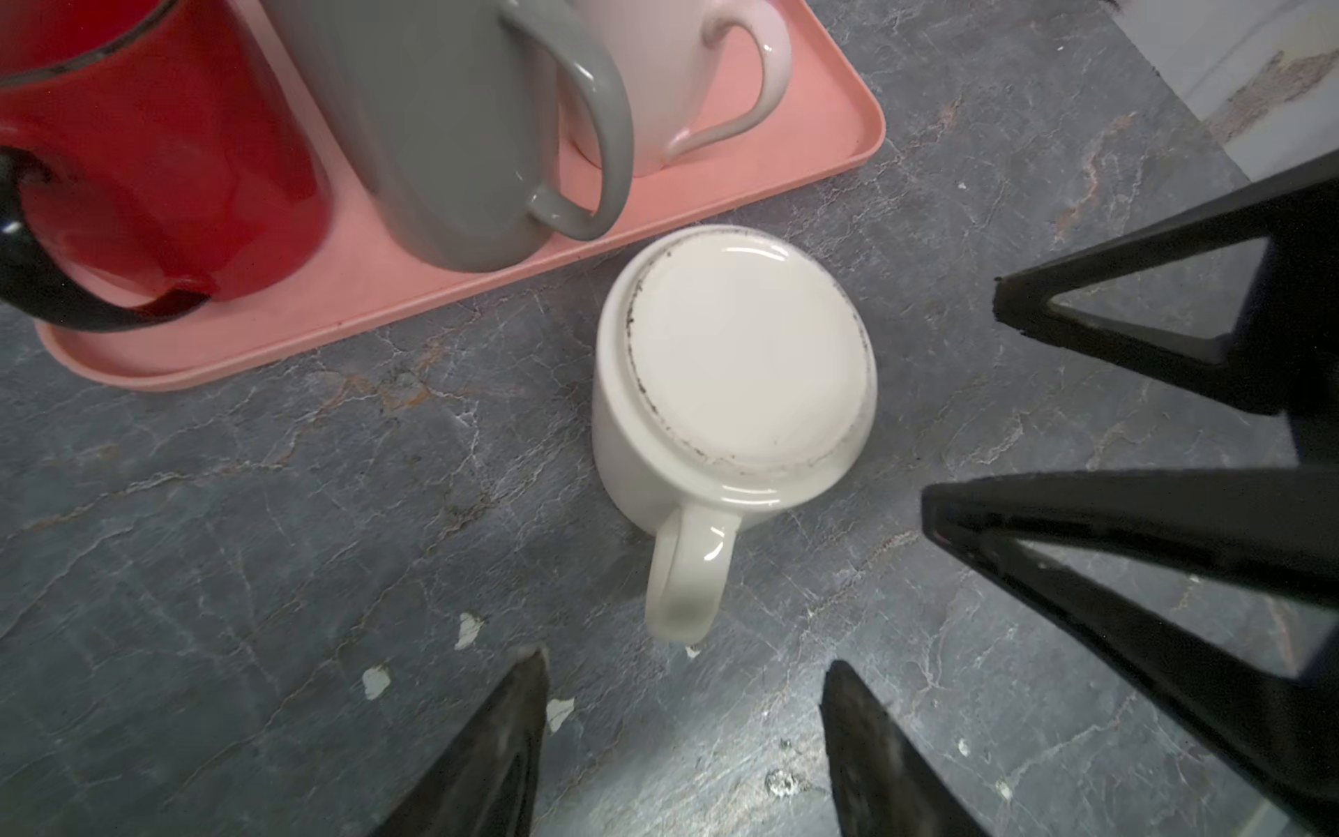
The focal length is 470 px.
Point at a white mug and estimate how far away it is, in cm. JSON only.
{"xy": [736, 388], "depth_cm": 12.4}
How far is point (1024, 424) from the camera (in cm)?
24.3
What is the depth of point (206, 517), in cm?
15.7
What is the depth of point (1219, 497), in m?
0.074
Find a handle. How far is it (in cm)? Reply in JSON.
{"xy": [694, 538], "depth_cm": 12.1}
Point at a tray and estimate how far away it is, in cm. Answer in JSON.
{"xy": [820, 134], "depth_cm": 27.6}
